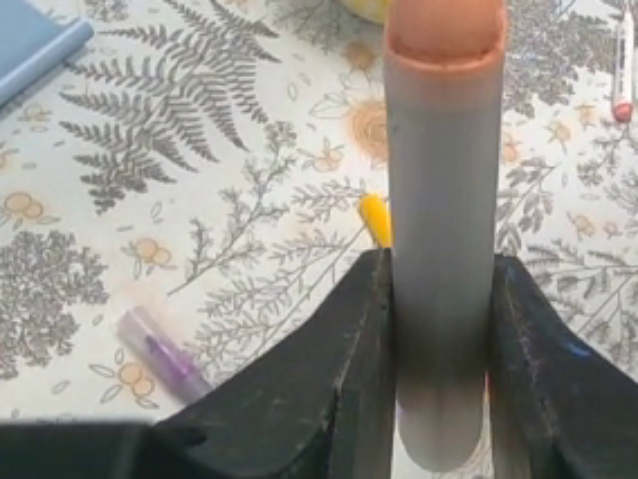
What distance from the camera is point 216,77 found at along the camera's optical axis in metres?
0.488

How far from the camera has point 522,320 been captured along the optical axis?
0.108 m

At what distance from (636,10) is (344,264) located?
1.118 feet

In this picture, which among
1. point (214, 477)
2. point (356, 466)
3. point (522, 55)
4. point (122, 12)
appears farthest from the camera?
point (522, 55)

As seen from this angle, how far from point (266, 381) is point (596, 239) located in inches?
17.56

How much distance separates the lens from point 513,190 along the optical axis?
19.91 inches

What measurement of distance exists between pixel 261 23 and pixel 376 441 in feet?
1.468

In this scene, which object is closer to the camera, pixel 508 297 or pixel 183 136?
pixel 508 297

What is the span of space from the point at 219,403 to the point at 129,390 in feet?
1.041

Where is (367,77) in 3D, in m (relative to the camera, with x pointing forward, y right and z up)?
(0.518, 0.029, 0.096)

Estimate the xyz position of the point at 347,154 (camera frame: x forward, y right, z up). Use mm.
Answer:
(486, 16, 47)

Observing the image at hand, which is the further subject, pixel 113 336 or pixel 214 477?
pixel 113 336

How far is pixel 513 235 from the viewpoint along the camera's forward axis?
49.0 cm

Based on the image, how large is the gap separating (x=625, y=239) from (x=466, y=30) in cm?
45.2

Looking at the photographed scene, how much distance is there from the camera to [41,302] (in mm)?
402

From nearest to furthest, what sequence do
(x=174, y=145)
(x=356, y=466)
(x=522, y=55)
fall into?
1. (x=356, y=466)
2. (x=174, y=145)
3. (x=522, y=55)

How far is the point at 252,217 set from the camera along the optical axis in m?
0.451

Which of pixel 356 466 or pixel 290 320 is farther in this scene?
pixel 290 320

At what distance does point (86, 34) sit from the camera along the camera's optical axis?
46.1 centimetres

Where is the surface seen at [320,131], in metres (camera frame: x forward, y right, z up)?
(0.488, 0.001, 0.060)

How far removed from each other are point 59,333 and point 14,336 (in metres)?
0.017

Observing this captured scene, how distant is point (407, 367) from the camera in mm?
129

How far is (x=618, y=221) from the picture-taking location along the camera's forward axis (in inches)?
20.38
